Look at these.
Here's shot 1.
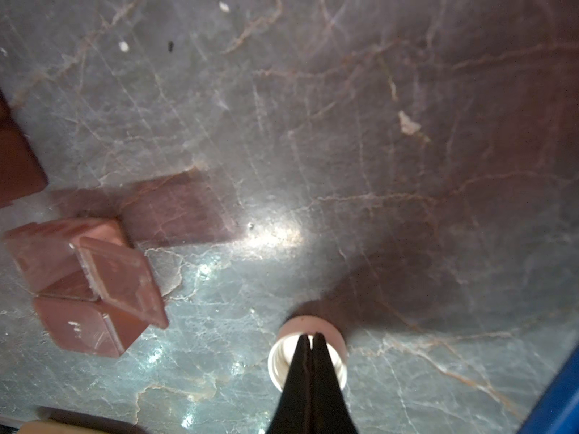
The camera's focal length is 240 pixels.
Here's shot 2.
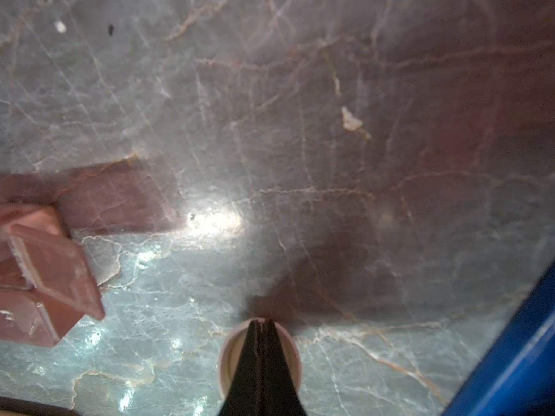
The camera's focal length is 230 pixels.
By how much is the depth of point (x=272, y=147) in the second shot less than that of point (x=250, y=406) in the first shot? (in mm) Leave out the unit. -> 68
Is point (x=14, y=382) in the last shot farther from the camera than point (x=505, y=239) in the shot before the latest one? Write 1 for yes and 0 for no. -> 1
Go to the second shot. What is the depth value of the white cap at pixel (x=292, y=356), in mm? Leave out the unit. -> 107
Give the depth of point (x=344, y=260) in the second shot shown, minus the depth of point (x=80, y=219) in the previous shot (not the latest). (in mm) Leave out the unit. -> -23
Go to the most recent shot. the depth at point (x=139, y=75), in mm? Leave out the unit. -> 71
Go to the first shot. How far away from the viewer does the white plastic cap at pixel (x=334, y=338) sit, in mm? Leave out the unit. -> 102
